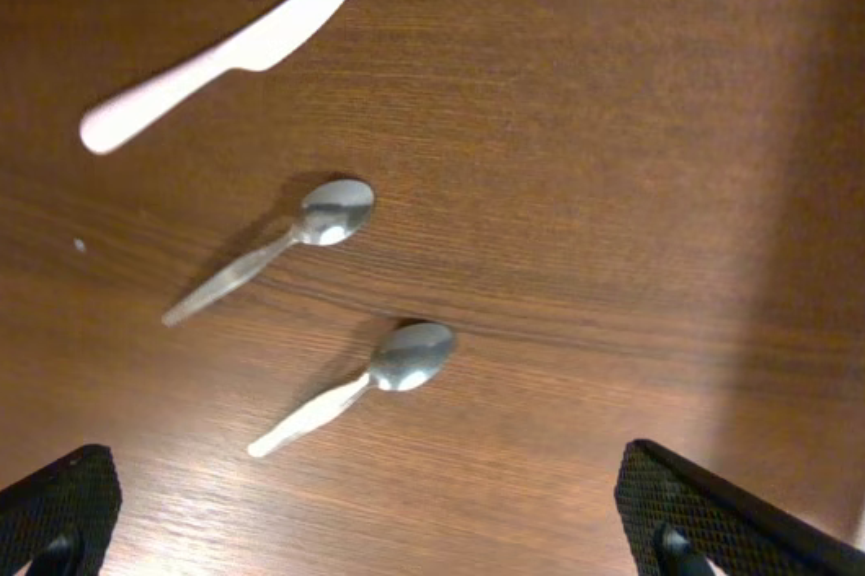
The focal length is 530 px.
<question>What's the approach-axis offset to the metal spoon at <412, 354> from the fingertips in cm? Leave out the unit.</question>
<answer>14.5</answer>
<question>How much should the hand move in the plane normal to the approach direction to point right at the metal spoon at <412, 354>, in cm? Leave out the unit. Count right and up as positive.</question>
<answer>+2.0, -7.2</answer>
